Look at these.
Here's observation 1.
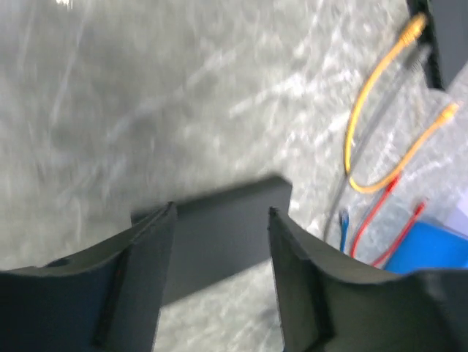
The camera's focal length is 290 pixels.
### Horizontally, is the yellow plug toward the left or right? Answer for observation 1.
right

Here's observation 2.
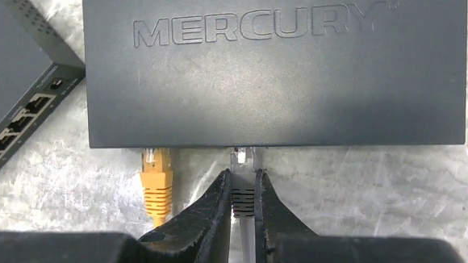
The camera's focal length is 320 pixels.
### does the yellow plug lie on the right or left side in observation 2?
left

